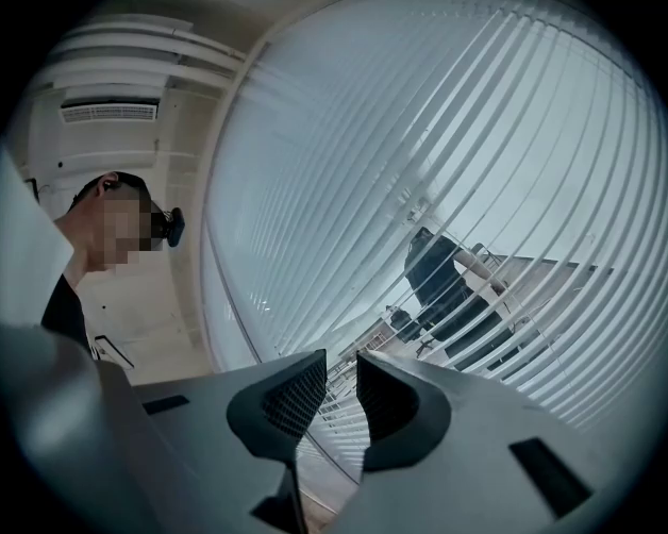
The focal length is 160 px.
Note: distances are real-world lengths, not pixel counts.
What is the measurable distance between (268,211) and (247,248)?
0.498 ft

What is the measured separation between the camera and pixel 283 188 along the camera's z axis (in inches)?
11.77

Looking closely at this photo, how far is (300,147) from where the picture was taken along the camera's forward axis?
0.258 m

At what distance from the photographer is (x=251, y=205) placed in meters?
0.388

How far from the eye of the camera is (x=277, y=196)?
31.4cm

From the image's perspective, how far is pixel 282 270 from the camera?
33.1 centimetres

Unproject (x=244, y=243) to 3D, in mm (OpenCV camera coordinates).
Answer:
(-264, -71, 436)

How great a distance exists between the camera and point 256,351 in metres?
0.431

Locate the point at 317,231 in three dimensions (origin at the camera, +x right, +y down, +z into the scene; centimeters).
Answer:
(-2.7, -5.9, 26.1)

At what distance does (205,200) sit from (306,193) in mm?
878

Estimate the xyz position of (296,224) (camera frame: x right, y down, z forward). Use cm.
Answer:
(-7.0, -7.8, 28.8)

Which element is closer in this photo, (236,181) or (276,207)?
(276,207)

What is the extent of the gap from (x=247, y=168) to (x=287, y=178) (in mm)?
219

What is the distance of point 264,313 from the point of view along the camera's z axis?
40.7 centimetres

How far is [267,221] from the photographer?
0.345 m

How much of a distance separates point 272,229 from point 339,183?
186 mm

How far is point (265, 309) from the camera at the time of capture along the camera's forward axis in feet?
1.309

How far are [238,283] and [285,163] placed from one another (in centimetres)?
40.5

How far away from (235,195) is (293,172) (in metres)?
0.306
